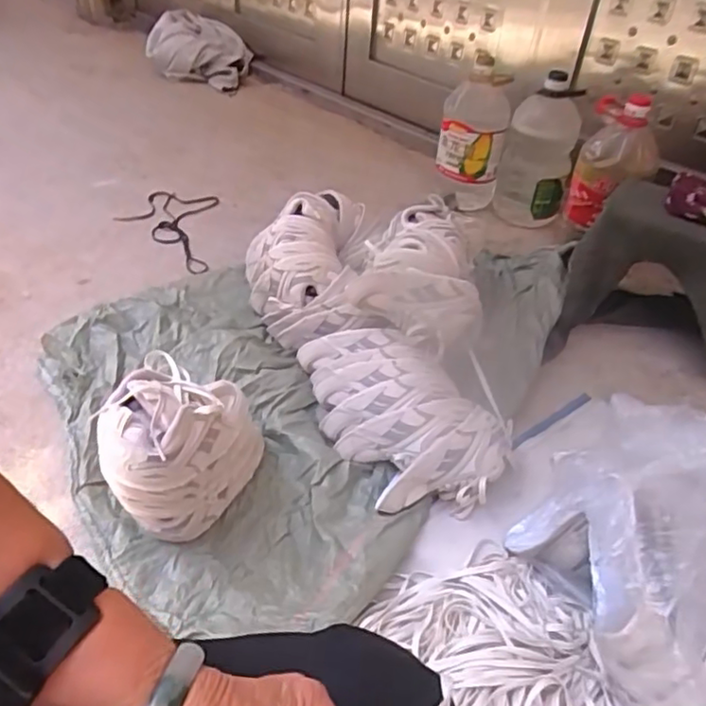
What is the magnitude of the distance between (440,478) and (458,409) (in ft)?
0.325

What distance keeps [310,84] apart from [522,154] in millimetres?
978

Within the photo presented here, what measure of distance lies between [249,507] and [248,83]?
73.74 inches

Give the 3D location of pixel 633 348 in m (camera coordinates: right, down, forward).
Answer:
(0.535, -0.008, 1.160)

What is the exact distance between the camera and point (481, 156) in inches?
58.05

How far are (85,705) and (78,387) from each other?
0.858m

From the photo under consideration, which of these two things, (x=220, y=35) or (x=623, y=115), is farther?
(x=220, y=35)

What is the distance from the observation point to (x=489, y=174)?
4.888 feet

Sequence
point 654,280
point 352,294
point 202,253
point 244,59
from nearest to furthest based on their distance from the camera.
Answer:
point 352,294 → point 654,280 → point 202,253 → point 244,59

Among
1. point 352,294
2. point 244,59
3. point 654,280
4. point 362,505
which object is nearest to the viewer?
point 362,505

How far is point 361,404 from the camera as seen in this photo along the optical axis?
914 millimetres

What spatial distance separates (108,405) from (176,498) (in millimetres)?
146

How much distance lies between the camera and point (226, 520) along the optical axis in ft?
2.812

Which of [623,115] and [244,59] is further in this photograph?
[244,59]

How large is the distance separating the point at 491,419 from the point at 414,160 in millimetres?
1104

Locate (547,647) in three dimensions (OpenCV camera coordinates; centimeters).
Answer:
(21.3, 32.3, 66.6)

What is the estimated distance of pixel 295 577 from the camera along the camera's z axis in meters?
0.782

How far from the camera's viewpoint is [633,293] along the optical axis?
1.259 metres

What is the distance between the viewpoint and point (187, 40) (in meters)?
2.241

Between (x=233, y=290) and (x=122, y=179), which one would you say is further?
(x=122, y=179)

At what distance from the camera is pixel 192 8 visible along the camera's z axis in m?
2.503

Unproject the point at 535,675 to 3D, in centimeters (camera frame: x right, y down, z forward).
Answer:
(19.0, 33.5, 63.3)

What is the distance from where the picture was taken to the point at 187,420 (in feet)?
2.387
